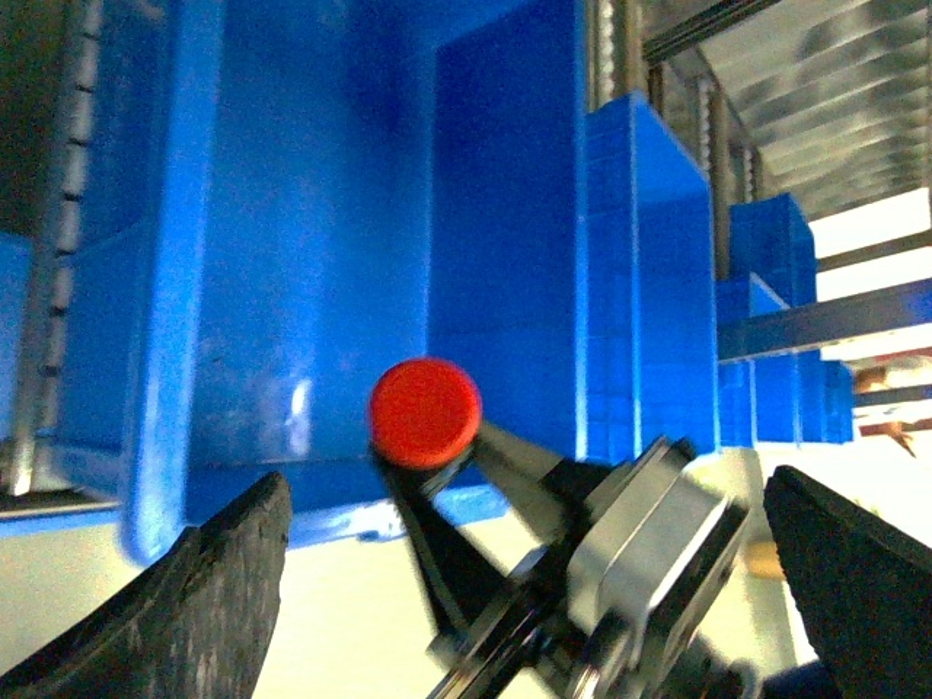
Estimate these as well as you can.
the red cap seen at (x=425, y=404) L-R distance from jaws (cm; use signs: + is left): 2.1
the red cap seen at (x=425, y=404) offset from the gripper tips along pointing direction (cm): 7.7
